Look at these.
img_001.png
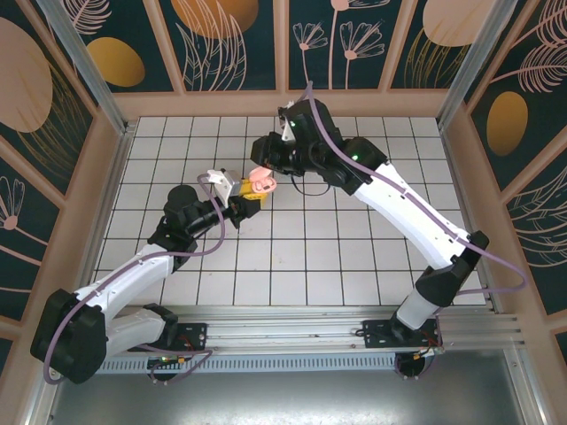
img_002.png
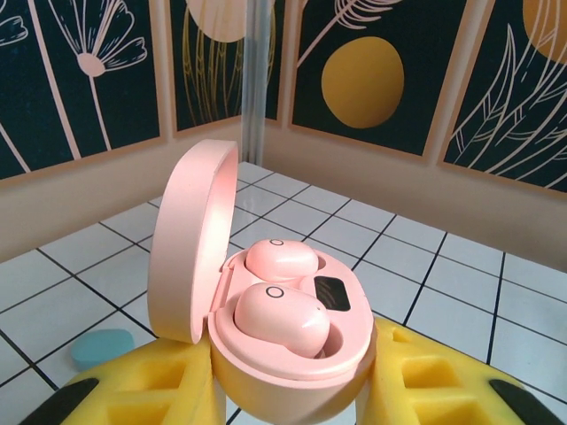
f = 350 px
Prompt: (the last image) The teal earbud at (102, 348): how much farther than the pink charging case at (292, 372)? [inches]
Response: 11.4 inches

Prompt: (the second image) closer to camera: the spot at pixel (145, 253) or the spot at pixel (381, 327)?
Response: The spot at pixel (381, 327)

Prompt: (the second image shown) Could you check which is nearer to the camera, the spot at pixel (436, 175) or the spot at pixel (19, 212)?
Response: The spot at pixel (19, 212)

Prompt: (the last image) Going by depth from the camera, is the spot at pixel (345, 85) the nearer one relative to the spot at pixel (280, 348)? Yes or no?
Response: No

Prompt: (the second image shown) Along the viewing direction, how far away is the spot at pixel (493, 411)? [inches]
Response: 2.1 inches

